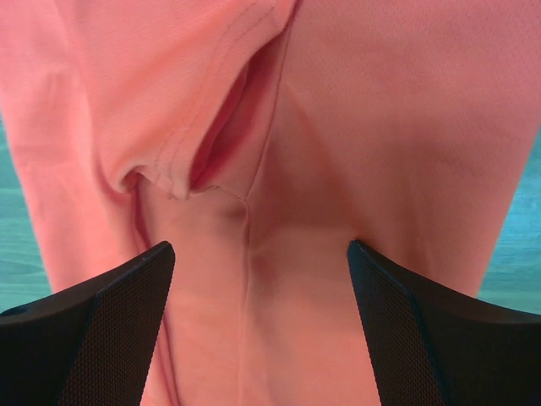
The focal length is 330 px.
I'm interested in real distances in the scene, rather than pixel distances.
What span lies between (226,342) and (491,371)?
0.160m

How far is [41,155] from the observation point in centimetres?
18.8

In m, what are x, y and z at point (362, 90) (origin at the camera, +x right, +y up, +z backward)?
(0.033, 0.042, -0.123)

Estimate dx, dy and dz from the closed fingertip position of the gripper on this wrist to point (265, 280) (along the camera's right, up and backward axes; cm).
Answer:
(0.2, -1.8, -1.7)

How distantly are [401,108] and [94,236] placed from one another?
0.591ft

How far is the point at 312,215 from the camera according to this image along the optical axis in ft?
0.481

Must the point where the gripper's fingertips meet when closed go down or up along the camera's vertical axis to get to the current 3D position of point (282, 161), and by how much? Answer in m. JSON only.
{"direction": "up", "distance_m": 0.038}

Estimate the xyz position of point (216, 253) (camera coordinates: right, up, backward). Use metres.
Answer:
(-0.029, -0.025, -0.173)

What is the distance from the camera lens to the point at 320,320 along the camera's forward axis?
167mm

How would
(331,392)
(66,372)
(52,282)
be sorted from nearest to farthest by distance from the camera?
(66,372) → (331,392) → (52,282)

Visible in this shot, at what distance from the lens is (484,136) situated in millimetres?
117

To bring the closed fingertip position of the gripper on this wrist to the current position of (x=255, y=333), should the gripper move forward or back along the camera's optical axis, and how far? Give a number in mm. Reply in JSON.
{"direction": "forward", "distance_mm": 32}

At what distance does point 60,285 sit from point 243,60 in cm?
19.0

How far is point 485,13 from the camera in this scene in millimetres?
106

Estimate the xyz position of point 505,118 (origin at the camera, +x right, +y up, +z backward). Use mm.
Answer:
(81, 30, -113)

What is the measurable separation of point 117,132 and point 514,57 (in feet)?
0.524

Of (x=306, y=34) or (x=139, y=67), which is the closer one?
(x=306, y=34)

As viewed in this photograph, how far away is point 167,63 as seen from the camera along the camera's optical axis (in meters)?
0.139

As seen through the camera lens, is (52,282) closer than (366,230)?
No

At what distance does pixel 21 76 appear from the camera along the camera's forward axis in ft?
0.563

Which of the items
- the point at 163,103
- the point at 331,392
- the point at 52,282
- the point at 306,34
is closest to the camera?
the point at 306,34

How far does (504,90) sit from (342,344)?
13.1 cm

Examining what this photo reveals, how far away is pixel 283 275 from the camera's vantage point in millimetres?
162

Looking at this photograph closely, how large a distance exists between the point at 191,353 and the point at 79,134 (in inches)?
5.65

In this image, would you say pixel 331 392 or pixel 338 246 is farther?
pixel 331 392

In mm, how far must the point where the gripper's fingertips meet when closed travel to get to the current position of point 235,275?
32

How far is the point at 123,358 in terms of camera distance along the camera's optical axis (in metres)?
0.102
